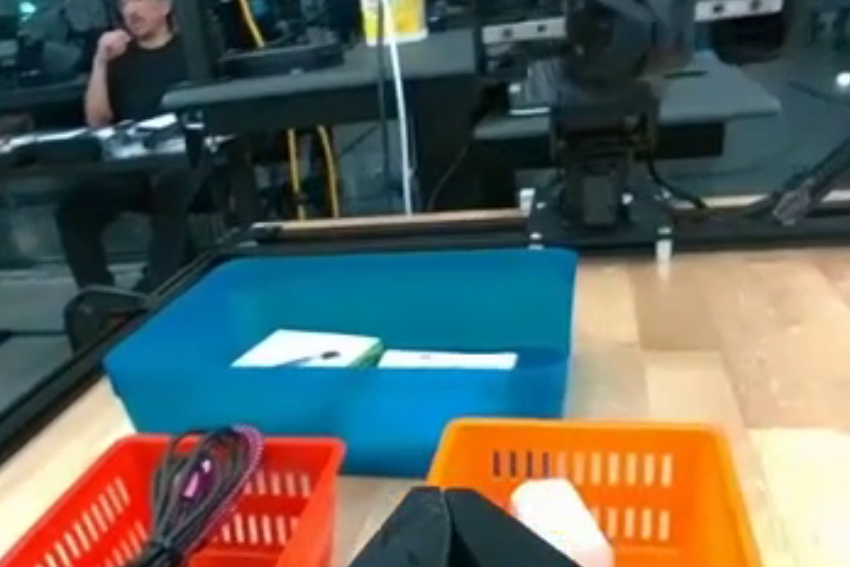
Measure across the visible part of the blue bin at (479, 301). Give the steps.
True span ~ 28.7 cm
Edge pixels: (108, 372), (567, 359)
Span in the image = sqrt((567 - 108)**2 + (372 - 359)**2) = 459 px
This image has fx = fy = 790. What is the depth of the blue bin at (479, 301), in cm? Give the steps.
Depth = focal length * true span / span in the image = 790 * 28.7 / 459 = 49.4 cm
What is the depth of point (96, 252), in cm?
264.9
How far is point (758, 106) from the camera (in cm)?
93.5
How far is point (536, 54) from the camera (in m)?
0.489
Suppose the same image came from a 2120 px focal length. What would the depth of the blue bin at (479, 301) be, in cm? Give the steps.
Depth = focal length * true span / span in the image = 2120 * 28.7 / 459 = 132.6 cm
